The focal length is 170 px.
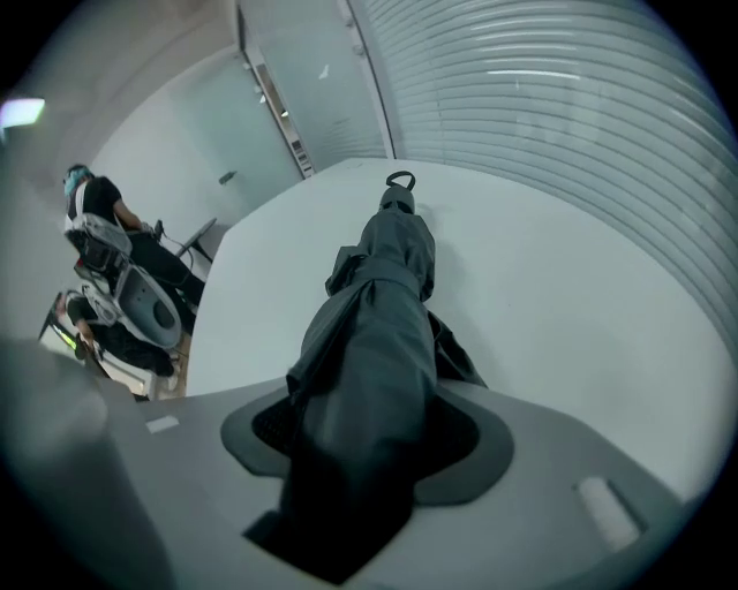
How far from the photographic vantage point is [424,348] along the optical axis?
3.28 inches

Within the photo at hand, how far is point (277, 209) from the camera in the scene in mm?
536

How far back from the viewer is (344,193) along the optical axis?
1.507ft

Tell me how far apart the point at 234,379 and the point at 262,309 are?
0.13 metres

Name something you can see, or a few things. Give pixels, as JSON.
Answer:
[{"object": "table", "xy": [552, 299]}, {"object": "umbrella", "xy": [388, 287]}]

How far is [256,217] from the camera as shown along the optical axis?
22.07 inches

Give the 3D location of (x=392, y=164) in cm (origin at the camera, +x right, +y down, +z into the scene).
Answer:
(7.6, -42.1, 48.9)

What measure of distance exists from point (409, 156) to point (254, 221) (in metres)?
0.57

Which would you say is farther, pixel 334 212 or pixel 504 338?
pixel 334 212

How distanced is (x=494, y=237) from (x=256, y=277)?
0.46 m

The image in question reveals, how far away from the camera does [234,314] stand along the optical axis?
300 millimetres

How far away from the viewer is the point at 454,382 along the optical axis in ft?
0.28

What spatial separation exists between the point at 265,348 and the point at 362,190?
0.44 m

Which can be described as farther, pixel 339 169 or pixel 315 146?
pixel 315 146

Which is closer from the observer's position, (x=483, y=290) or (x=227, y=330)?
(x=483, y=290)

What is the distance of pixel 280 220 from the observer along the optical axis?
0.47 m

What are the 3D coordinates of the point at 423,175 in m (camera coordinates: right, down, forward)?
(0.143, -0.310, 0.398)

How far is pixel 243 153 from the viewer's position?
1504 millimetres
